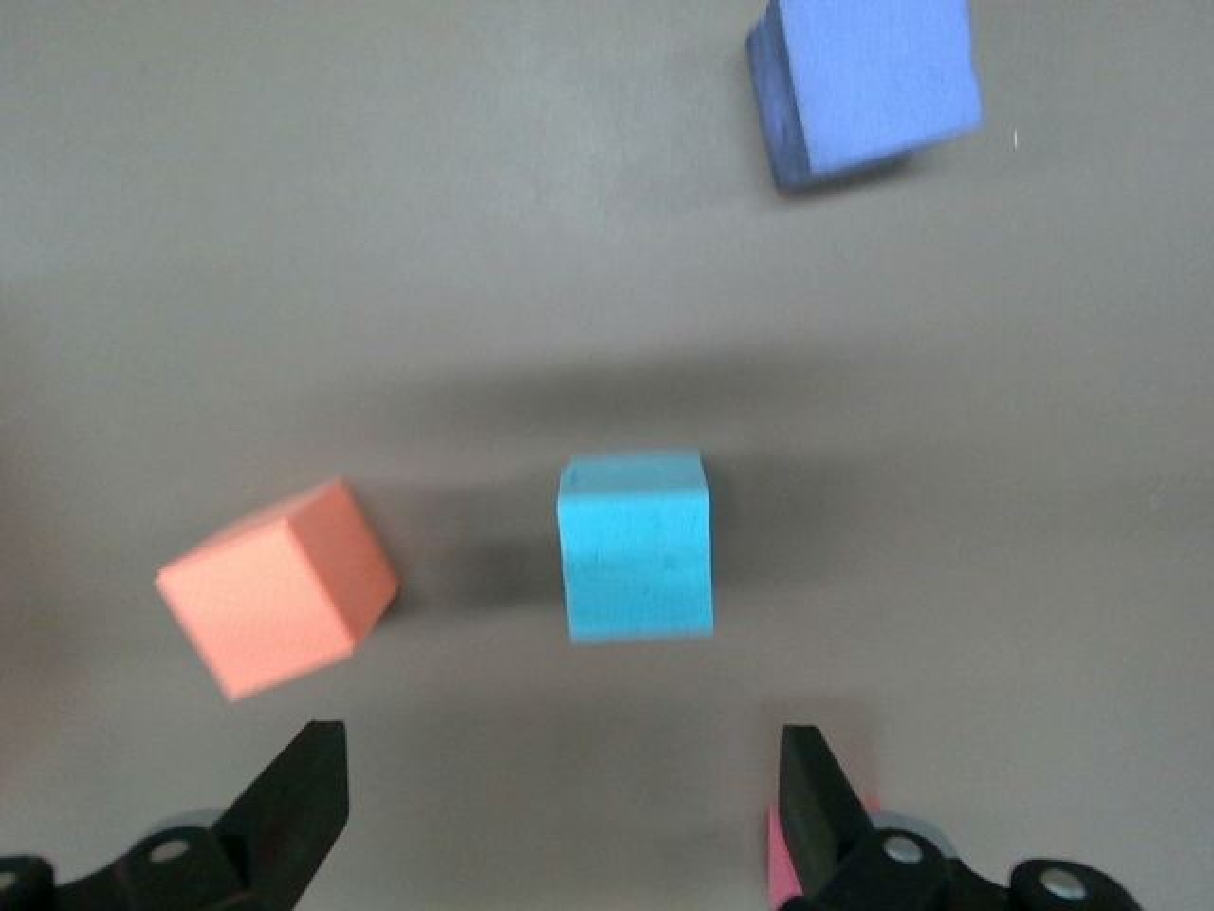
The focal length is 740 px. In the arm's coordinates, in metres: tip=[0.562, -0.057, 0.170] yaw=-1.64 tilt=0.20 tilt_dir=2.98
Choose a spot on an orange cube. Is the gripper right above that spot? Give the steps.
Orange cube: at (281, 585)
Going straight down, the gripper lands at: (591, 534)
Offset right in the image ~ -0.124 m
Offset up in the image ~ -0.020 m
Image right, in the arm's axes = (cos(yaw), sin(yaw)) = (cos(-1.64), sin(-1.64)) = (-0.069, -0.998)
Image up, in the arm's axes = (-sin(yaw), cos(yaw)) = (0.998, -0.069)
Move = offset right * image right + offset up * image up = -0.124 * (-0.069, -0.998) + (-0.020) * (0.998, -0.069) = (-0.011, 0.125) m
Goal = tip + move = (0.562, -0.057) + (-0.011, 0.125) = (0.551, 0.068) m
Distance to move = sqrt((-0.011)**2 + 0.125**2) = 0.125 m
Lined up (within 0.02 m)? 0.125 >= 0.02, so no
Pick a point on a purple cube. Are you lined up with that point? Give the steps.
Purple cube: at (867, 82)
Going straight down, the gripper lands at: (591, 534)
Offset right in the image ~ 0.094 m
Offset up in the image ~ 0.158 m
Image right, in the arm's axes = (cos(yaw), sin(yaw)) = (cos(-1.64), sin(-1.64)) = (-0.069, -0.998)
Image up, in the arm's axes = (-sin(yaw), cos(yaw)) = (0.998, -0.069)
Move = offset right * image right + offset up * image up = 0.094 * (-0.069, -0.998) + 0.158 * (0.998, -0.069) = (0.151, -0.105) m
Goal = tip + move = (0.562, -0.057) + (0.151, -0.105) = (0.713, -0.162) m
Distance to move = sqrt(0.151**2 + (-0.105)**2) = 0.184 m
Lined up (within 0.02 m)? 0.184 >= 0.02, so no
